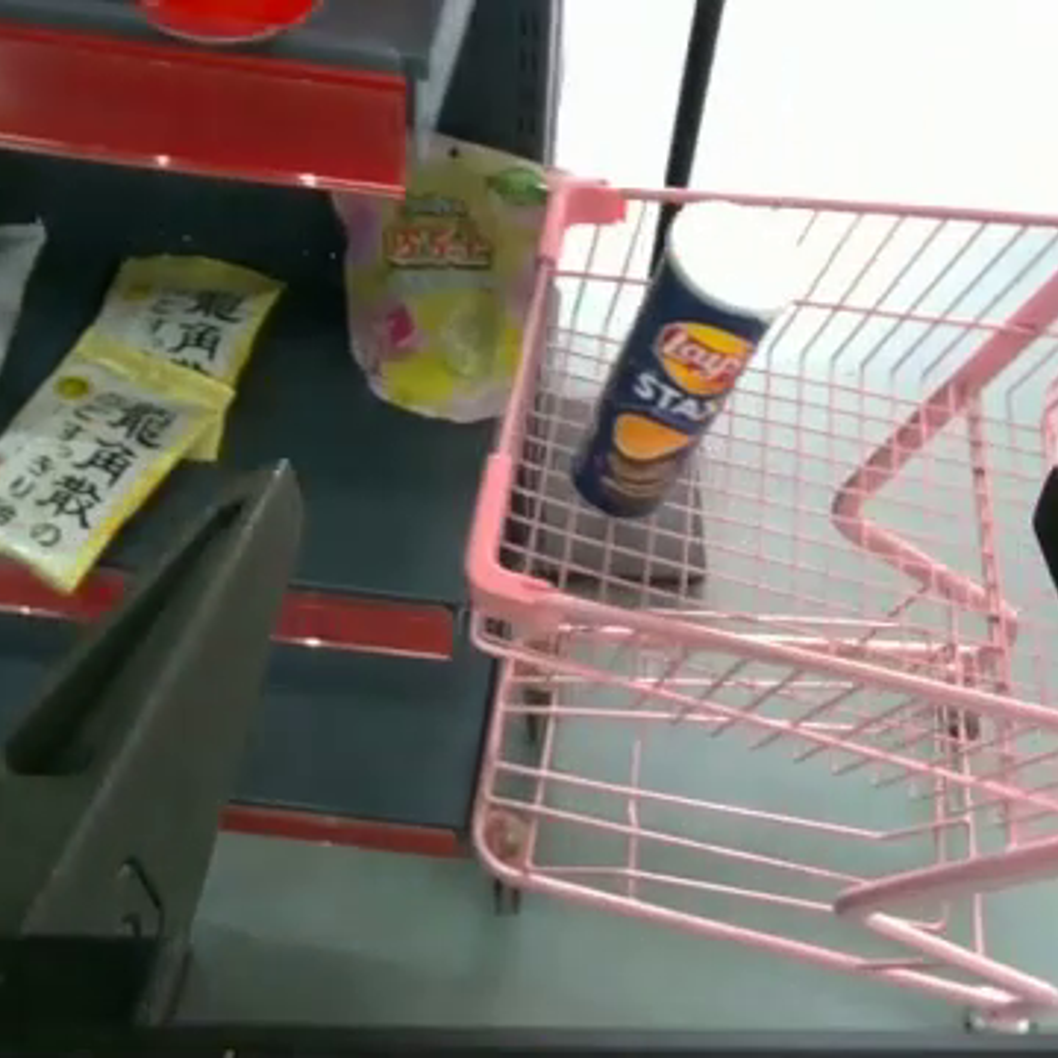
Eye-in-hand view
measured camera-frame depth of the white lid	465 millimeters
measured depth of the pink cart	1139 millimeters
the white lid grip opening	64 millimeters
